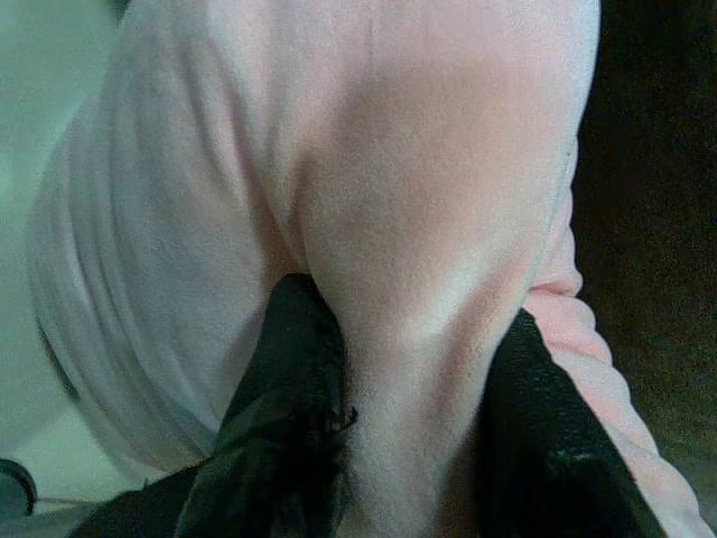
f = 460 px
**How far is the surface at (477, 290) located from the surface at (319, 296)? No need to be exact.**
around 3 centimeters

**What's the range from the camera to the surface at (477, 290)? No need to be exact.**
around 6 centimeters

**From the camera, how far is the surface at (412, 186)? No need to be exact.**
around 6 centimeters

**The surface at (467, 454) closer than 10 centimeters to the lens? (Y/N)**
Y

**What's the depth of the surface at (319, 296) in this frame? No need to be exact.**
around 8 centimeters

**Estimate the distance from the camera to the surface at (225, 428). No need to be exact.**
around 6 centimeters

